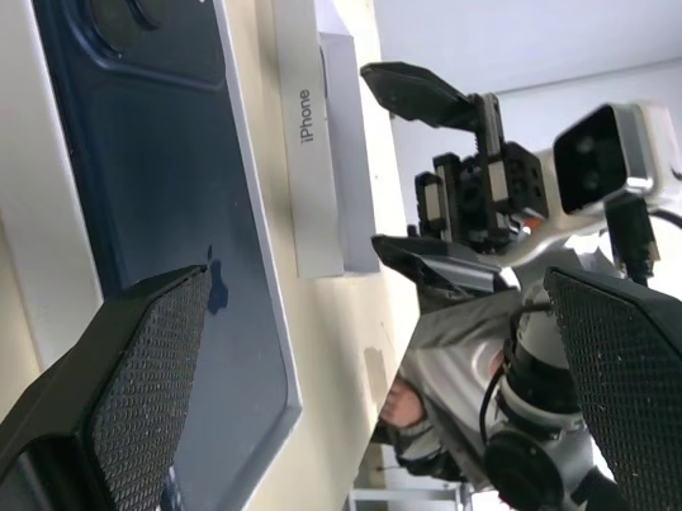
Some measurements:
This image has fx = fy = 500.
1. Can you see whether the spot at 112,384 or the spot at 284,81 is farther from the camera? Use a full sentence.
Comparing how far the spot at 112,384 and the spot at 284,81 are from the camera, the farther is the spot at 284,81.
2. How much distance separates the camera from the spot at 283,150? Use a full sentence.
Relative to the camera, the spot at 283,150 sits at a depth of 327mm.
3. Along the viewing direction, how far away is the spot at 451,183? Use a full sentence.
The spot at 451,183 lies at roughly 252mm from the camera.
4. I want the one farther from the camera, the spot at 89,169 or the spot at 664,161. Use a full sentence.
Of the spot at 89,169 and the spot at 664,161, the one with the larger depth is the spot at 664,161.
5. Measure how far the spot at 284,81 and the spot at 89,169 are from each other. Use a full sentence.
The actual distance between the spot at 284,81 and the spot at 89,169 is close to 233mm.
6. If I'm looking through this camera, how far away is the spot at 71,3? Use a full sentence.
The distance between the lens and the spot at 71,3 is 117mm.
